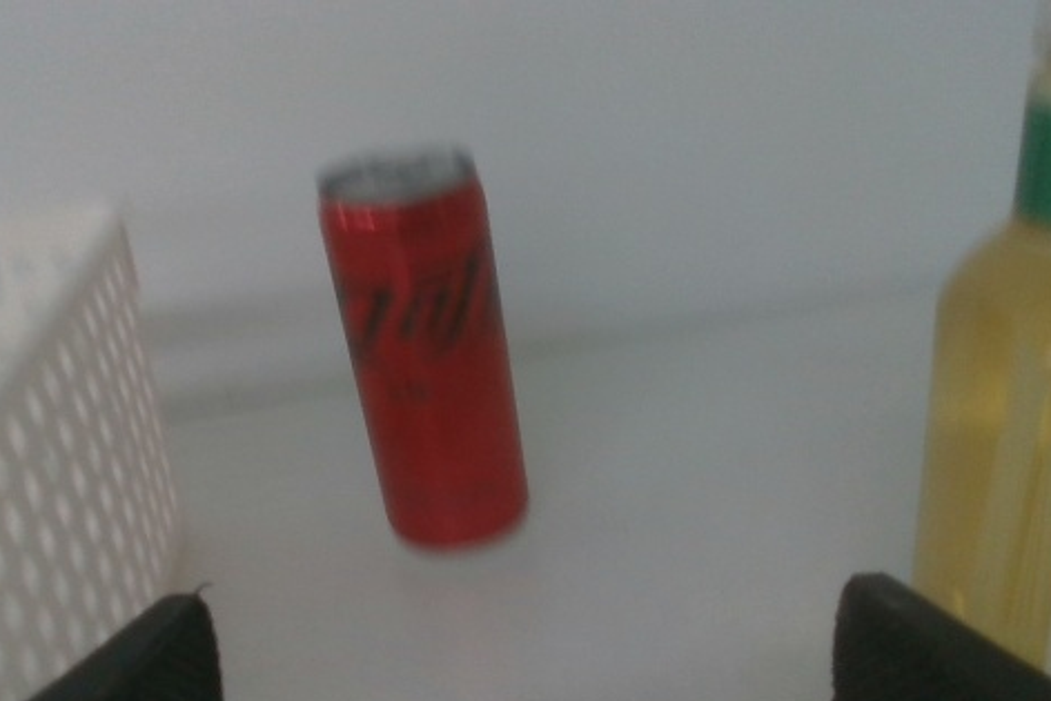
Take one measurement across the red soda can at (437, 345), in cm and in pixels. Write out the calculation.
Real span ≈ 5.3 cm
Edge pixels: (353, 360), (504, 335)
Span in pixels = √((504 − 353)² + (360 − 335)²) = 153 px
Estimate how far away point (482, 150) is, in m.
0.489
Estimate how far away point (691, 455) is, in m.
0.446
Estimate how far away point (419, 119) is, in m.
0.477
